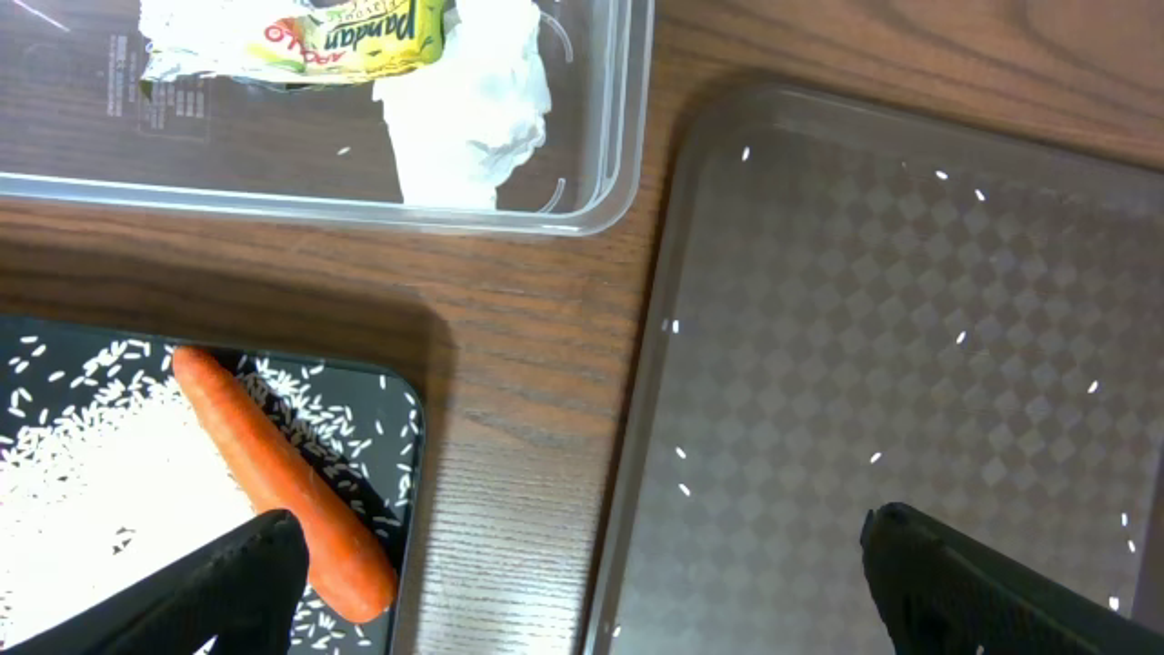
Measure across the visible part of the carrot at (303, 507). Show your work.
True size ≈ 13.9 cm
Edges: (186, 347), (381, 613)
Apparent size = √((381 - 186)² + (613 - 347)²) = 330 px
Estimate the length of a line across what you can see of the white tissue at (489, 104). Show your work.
True size ≈ 7.0 cm
Edges: (384, 104), (550, 104)
Apparent size = 550 - 384 = 166 px
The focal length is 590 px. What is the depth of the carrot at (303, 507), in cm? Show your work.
Depth = focal length · true size / apparent size = 590 · 13.9 / 330 = 24.9 cm
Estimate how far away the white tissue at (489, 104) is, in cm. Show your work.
Depth = focal length · true size / apparent size = 590 · 7.0 / 166 = 24.9 cm
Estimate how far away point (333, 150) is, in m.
0.265
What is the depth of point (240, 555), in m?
0.079
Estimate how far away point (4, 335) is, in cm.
25.2
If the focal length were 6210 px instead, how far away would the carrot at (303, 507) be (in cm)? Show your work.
Depth = focal length · true size / apparent size = 6210 · 13.9 / 330 = 261.6 cm
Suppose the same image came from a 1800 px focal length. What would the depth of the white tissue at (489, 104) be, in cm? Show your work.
Depth = focal length · true size / apparent size = 1800 · 7.0 / 166 = 75.9 cm
